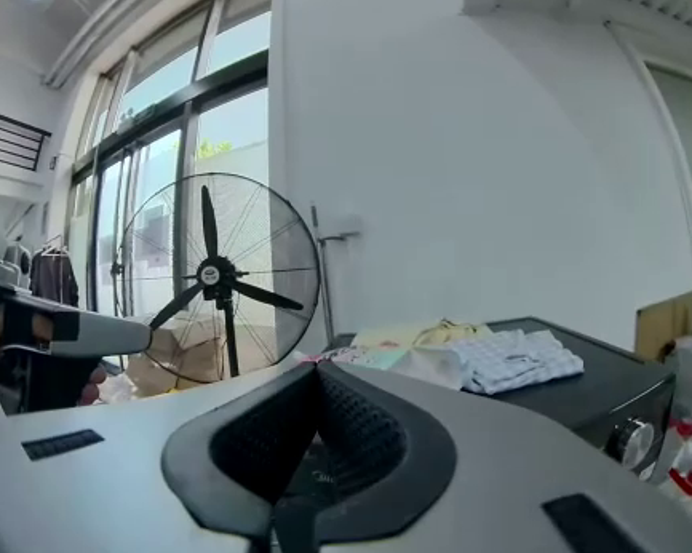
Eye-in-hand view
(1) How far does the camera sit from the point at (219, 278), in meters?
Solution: 0.748 m.
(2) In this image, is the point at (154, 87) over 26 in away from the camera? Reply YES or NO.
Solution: YES.
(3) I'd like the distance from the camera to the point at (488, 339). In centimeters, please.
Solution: 45.8 cm.
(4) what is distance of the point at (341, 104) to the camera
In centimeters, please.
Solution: 96.0 cm.
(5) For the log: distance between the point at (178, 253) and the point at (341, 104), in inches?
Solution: 57.3 in.
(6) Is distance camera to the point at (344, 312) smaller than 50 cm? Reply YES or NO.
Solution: NO.
